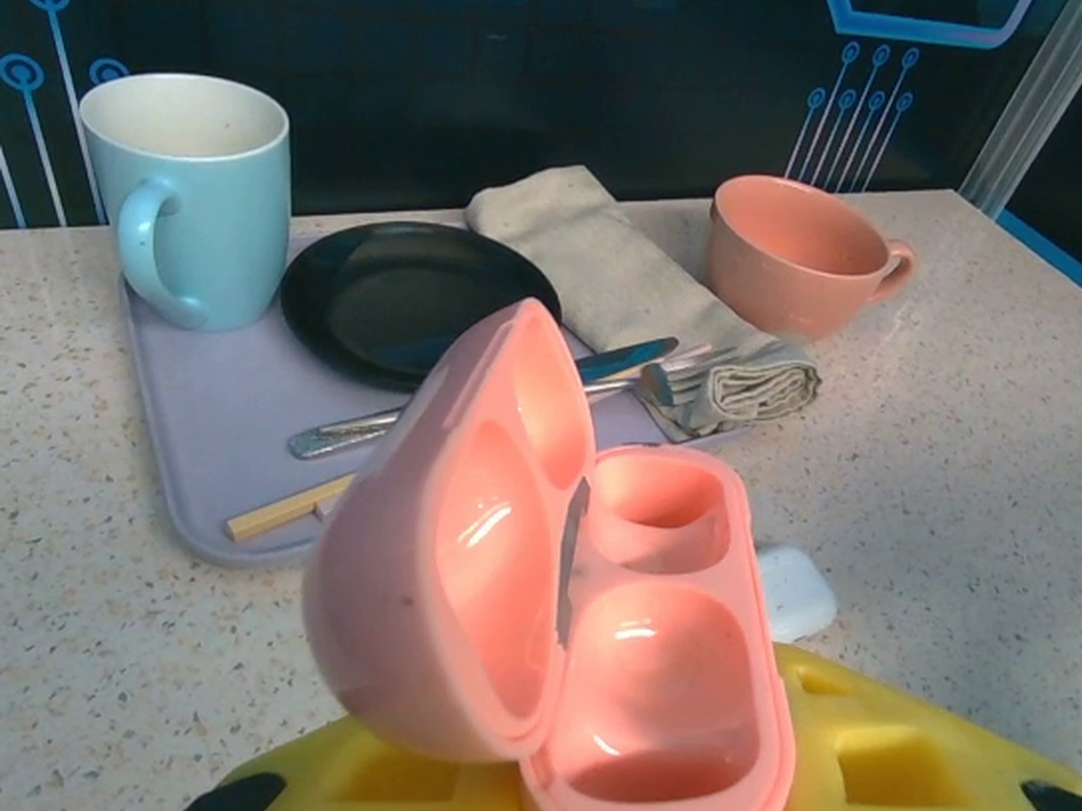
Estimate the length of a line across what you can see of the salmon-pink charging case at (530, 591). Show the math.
Real size ≈ 4.1 cm
Opposite edges: (377, 458), (782, 808)
Size in pixels = √((782 − 377)² + (808 − 458)²) = 535 px
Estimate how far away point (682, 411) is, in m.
0.42
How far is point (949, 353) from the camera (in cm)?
56.9
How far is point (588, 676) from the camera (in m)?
0.07
